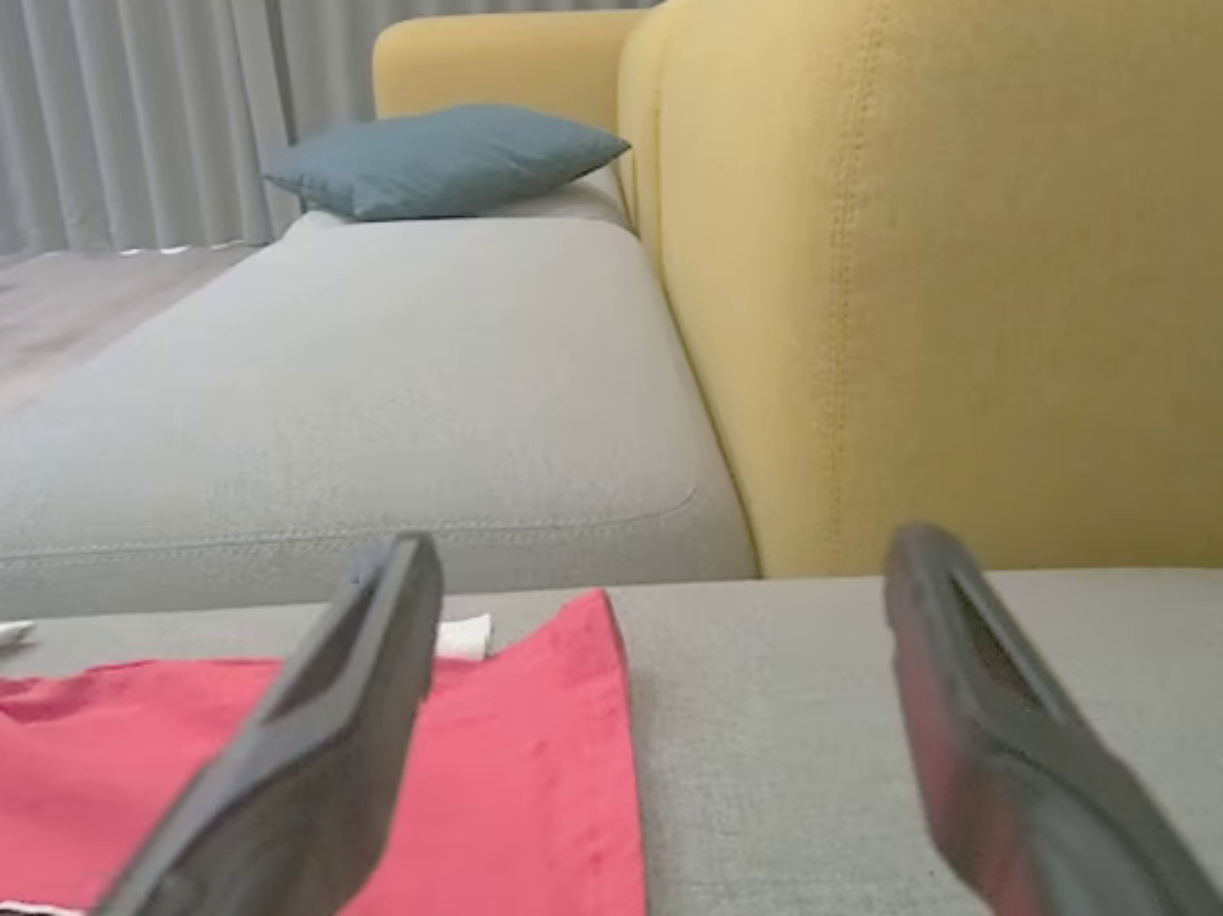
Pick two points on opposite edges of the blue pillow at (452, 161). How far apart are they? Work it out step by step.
True size ≈ 53.7 cm
Edge pixels: (288, 191), (611, 133)
Apparent size = √((611 − 288)² + (191 − 133)²) = 328 px
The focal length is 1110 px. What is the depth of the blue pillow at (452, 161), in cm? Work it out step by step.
Depth = focal length × true size ÷ apparent size = 1110 × 53.7 ÷ 328 = 181.7 cm
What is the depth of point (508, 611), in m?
0.478
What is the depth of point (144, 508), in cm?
65.5
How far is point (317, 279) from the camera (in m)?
1.158
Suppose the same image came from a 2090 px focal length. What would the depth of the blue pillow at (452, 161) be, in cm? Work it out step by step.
Depth = focal length × true size ÷ apparent size = 2090 × 53.7 ÷ 328 = 342.2 cm
